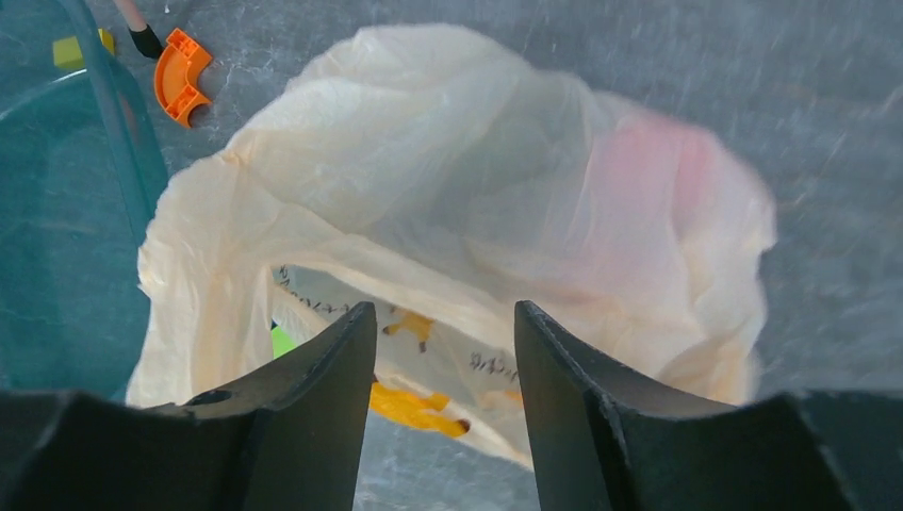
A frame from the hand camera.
Question: Is the pixel column number of the yellow-orange toy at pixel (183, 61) higher than that of the image's centre column?
A. no B. yes
Answer: A

Question: If the frame stays fixed, which way must the picture move to put the yellow-orange toy in the centre, left or right?
A. left B. right
Answer: B

